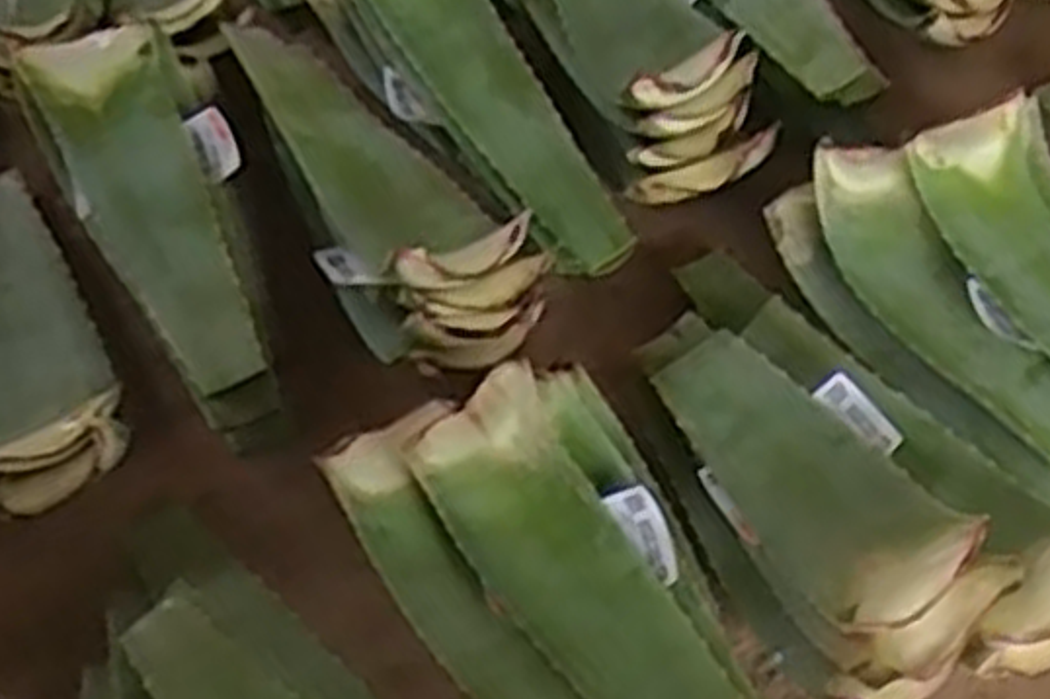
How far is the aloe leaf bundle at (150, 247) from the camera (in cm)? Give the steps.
Edge pixels: (74, 38), (275, 442)
Actual size ~ 35.8 cm
Apparent size = sqrt((275 - 74)**2 + (442 - 38)**2) = 451 px
Focal length ~ 1330 px
Distance from the camera = focal length * actual size / apparent size = 1330 * 35.8 / 451 = 105.6 cm
